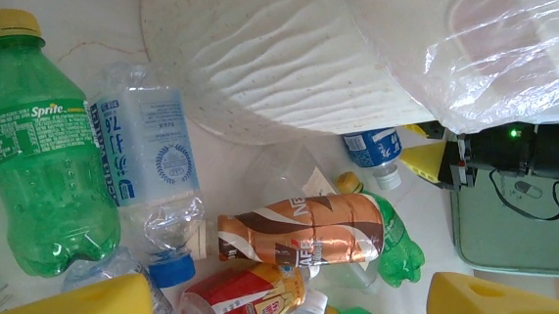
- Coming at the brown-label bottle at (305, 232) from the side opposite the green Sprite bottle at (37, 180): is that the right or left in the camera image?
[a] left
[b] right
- b
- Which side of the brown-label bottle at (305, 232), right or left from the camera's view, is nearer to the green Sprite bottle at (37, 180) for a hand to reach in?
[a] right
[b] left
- b
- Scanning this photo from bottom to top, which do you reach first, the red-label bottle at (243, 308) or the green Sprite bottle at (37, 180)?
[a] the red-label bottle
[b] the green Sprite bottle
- a
